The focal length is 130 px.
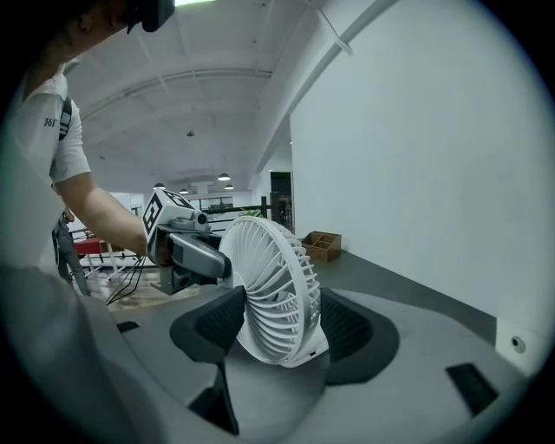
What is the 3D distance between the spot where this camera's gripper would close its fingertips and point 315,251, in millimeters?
619

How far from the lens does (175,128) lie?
8.522 feet

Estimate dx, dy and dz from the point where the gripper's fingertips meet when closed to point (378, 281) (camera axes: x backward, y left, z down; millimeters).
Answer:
(-324, -402, 177)

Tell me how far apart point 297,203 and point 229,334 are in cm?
142.2

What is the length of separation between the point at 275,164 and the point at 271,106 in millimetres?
2667

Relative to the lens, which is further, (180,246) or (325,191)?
(325,191)

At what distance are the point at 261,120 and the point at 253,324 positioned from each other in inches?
136.01

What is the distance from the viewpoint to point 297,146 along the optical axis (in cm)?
125.0

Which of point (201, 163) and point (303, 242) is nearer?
point (303, 242)

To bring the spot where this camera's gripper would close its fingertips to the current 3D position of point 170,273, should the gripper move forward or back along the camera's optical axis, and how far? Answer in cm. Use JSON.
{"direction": "forward", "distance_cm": 4.4}

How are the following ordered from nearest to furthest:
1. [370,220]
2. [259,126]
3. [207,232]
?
[207,232], [370,220], [259,126]

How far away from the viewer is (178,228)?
16.2 centimetres

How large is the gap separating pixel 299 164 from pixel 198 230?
128.9cm

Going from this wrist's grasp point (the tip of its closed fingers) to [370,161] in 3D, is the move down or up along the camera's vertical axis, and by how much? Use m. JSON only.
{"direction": "up", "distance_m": 0.362}

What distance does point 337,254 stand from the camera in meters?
0.712

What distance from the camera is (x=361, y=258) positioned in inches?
25.37

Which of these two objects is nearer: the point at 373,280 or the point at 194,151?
the point at 373,280

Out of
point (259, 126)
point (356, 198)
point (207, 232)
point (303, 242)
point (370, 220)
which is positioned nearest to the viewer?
point (207, 232)

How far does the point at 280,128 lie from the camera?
1.660m

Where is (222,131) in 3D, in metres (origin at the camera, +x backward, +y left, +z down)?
(-3.347, 1.796, -2.881)

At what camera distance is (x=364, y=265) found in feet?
1.867

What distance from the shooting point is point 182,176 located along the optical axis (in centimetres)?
452.5

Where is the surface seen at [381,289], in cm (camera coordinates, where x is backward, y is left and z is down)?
(-38.3, -37.1, 23.9)

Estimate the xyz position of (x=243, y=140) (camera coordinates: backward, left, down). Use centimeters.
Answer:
(-408.7, 132.3, -296.6)

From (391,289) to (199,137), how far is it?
17.050 feet

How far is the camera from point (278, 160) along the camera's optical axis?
171.62 inches

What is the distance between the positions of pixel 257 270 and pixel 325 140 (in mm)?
1029
